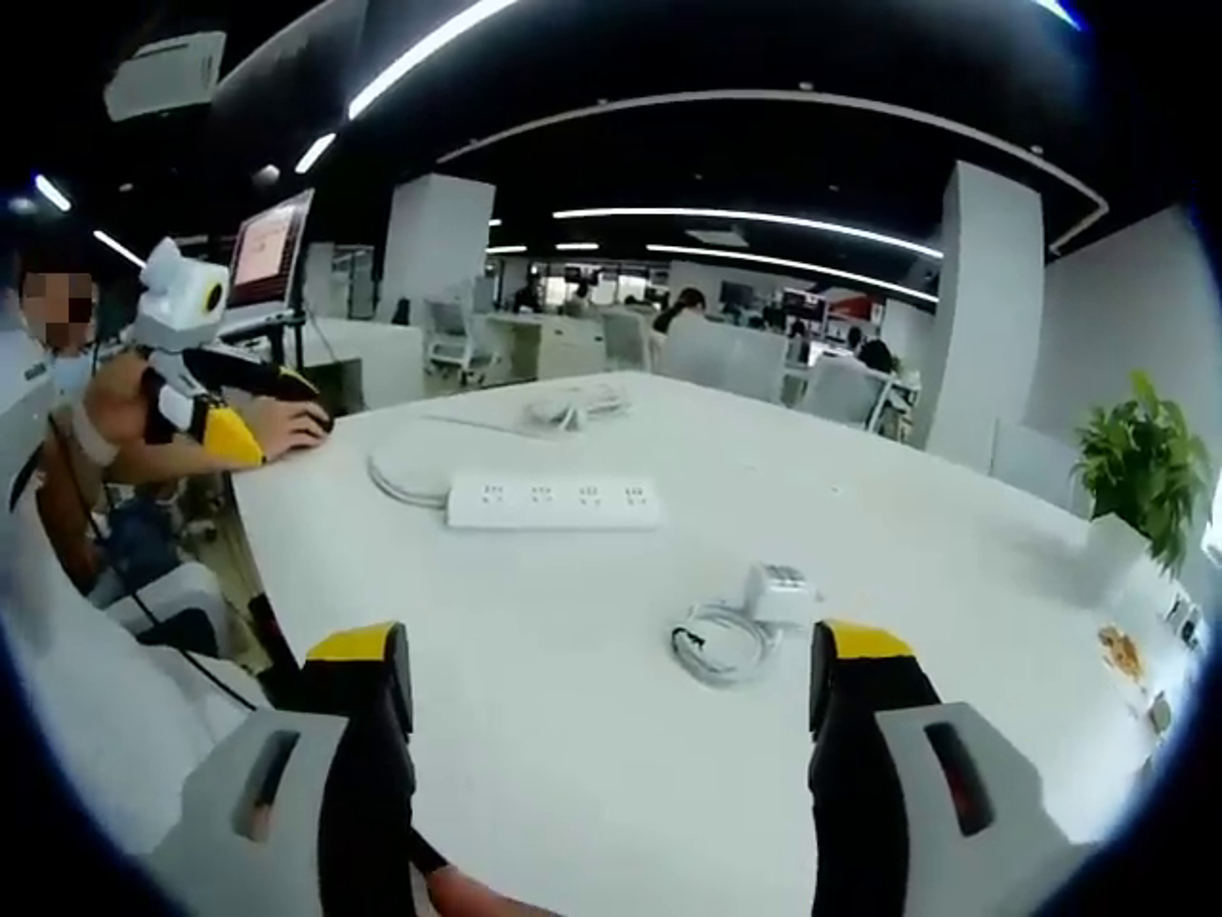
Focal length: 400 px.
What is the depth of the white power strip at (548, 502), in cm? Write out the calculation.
True span ≈ 19.9 cm
Opposite edges: (447, 501), (659, 505)
Apparent span = √((659 − 447)² + (505 − 501)²) = 212 px
Distance from the camera = focal length × true span / apparent span = 400 × 19.9 / 212 = 37.5 cm
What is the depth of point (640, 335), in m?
2.183
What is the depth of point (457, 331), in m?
3.146
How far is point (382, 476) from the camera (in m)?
0.412
